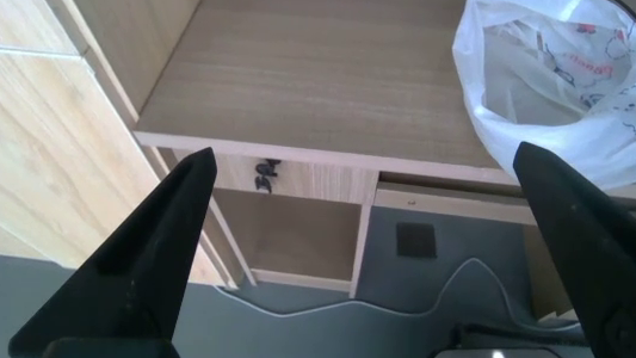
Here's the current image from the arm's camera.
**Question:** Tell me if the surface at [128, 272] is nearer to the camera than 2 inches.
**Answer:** No.

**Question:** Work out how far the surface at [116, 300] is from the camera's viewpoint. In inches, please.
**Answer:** It's roughly 3.0 inches from the lens.

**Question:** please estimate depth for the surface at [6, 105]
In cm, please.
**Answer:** Maybe 49.9 centimetres.

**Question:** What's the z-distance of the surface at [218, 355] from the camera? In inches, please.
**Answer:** I'd say 40.4 inches.

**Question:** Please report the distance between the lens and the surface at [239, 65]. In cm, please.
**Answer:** The surface at [239, 65] sits about 56.5 centimetres away.

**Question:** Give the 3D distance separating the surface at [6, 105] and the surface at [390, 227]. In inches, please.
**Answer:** It's about 37.9 inches.

